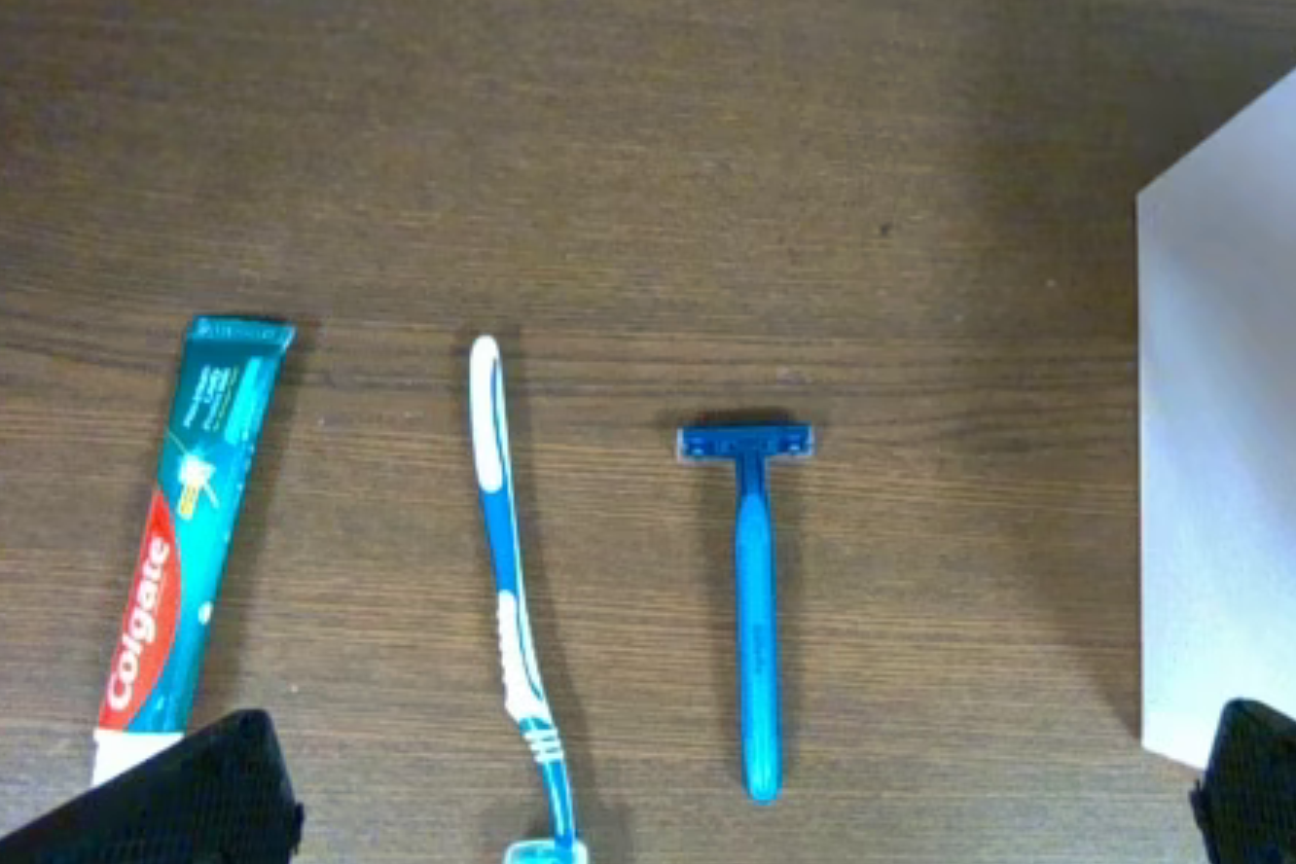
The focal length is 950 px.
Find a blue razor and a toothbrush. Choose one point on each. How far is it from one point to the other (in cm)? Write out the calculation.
Blue razor: pixel (742, 445), depth ≈ 29.8 cm
Toothbrush: pixel (550, 862), depth ≈ 27.2 cm
Gap in the image plane ≈ 13.2 cm
Depth gap = 29.8 - 27.2 = 2.6 cm
Total distance = √(gap in the image plane² + depth gap²) = √(13.2² + 2.6²) = 13.5 cm
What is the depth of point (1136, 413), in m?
0.322
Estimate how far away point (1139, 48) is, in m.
0.346
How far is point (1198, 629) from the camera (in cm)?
26.9
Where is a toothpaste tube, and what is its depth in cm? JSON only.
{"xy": [232, 345], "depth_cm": 28.9}
